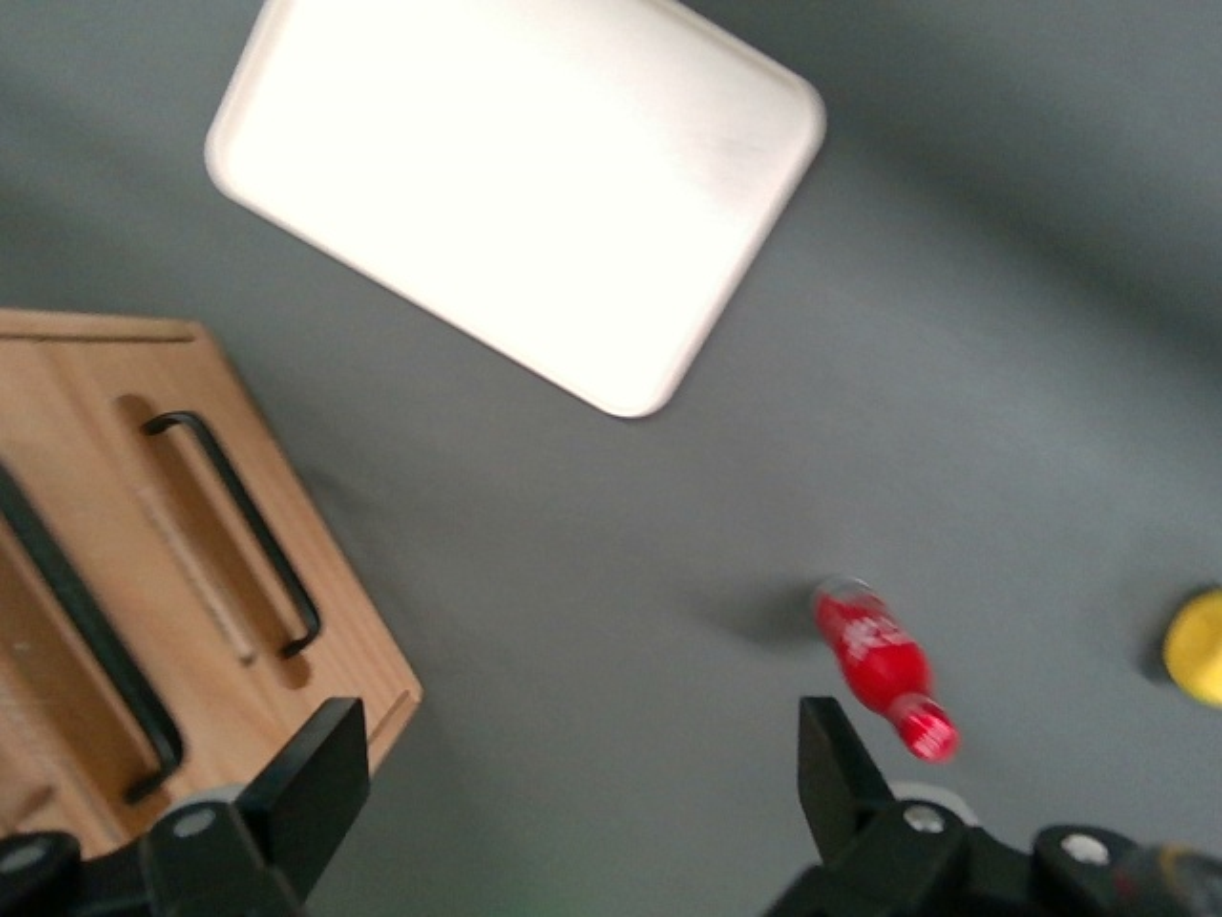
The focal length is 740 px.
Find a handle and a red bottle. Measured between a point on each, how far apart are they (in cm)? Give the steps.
Handle: at (172, 419), depth ≈ 44.5 cm
Red bottle: at (884, 667), depth ≈ 44.9 cm
Gap across the image ≈ 46.1 cm
Depth gap = 44.9 - 44.5 = 0.4 cm
Straight-line distance = √(gap across the image² + depth gap²) = √(46.1² + 0.4²) = 46.1 cm
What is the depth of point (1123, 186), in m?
0.52
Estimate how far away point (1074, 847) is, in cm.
8.9
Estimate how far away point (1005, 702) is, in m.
0.59
